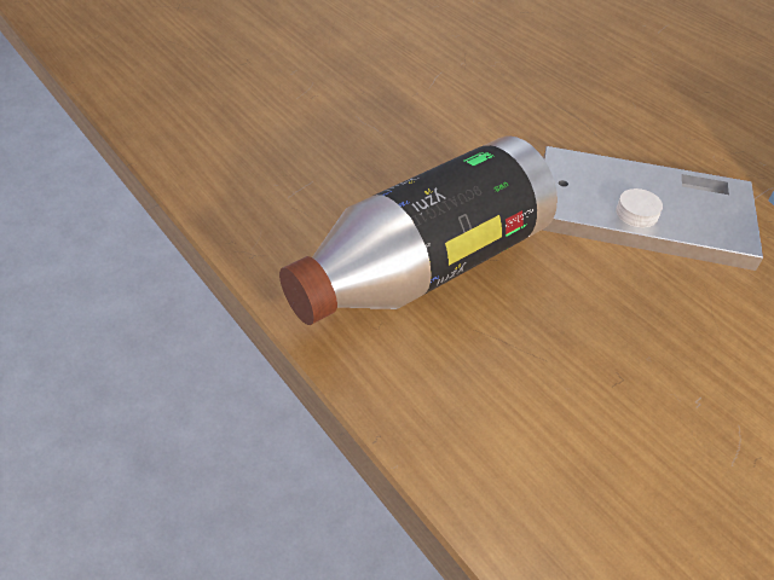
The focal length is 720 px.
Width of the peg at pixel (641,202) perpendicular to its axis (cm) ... 2.4 centimeters
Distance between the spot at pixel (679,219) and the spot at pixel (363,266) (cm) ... 19.6 centimeters
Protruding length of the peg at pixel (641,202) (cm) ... 0.8 centimeters
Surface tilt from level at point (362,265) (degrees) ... 47°
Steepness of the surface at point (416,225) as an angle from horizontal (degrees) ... 29°
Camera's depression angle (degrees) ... 48°
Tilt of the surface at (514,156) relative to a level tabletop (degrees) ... 7°
